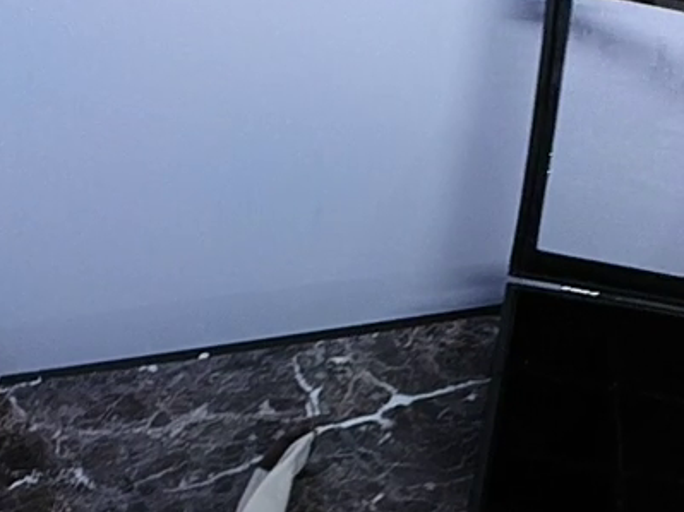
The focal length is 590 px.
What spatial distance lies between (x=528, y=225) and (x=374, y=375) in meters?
0.174

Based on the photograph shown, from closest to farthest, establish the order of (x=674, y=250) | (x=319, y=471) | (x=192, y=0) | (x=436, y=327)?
(x=192, y=0)
(x=319, y=471)
(x=674, y=250)
(x=436, y=327)

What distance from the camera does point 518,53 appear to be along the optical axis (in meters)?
0.430

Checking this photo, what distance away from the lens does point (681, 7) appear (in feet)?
1.079

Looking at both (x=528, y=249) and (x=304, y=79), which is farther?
(x=528, y=249)

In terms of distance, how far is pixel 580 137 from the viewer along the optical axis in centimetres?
40.9

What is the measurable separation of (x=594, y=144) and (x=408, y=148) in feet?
0.470

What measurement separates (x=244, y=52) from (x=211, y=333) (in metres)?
0.247

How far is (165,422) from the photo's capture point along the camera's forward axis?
436mm

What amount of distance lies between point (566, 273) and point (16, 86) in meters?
0.438

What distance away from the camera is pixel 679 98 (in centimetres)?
37.1

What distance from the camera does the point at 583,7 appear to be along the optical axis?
0.358 metres

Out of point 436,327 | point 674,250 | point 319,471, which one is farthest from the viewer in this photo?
point 436,327

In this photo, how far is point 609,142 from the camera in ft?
1.327

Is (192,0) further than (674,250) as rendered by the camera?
No

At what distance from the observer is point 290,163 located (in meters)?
0.444

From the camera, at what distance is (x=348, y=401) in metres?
0.452

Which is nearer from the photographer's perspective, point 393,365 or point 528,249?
point 528,249

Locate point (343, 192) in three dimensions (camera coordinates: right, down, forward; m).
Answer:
(0.001, -0.050, 0.467)

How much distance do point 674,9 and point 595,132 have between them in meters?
0.111

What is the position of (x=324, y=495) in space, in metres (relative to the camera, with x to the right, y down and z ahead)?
(-0.013, 0.162, 0.377)

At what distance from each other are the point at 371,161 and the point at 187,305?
0.642 ft

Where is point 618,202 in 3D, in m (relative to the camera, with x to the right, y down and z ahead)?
(0.214, -0.045, 0.425)
